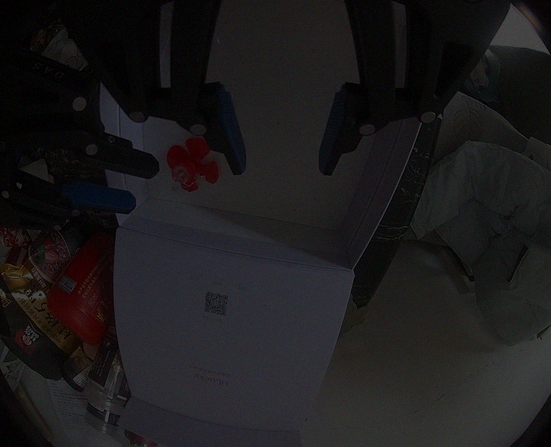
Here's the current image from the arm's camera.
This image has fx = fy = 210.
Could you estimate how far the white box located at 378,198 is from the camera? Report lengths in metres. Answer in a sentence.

I'd say 0.149m.

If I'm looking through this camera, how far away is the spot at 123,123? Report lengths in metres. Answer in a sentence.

It's roughly 0.128m from the lens.

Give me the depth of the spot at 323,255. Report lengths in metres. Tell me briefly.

Close to 0.184m.

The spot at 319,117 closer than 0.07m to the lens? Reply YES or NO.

NO

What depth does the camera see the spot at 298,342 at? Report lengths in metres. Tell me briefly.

Looks like 0.170m.

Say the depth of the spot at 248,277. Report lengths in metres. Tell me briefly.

Maybe 0.167m.

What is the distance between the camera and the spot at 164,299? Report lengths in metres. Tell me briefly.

Approximately 0.160m.

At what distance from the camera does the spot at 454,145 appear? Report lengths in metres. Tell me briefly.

About 0.386m.

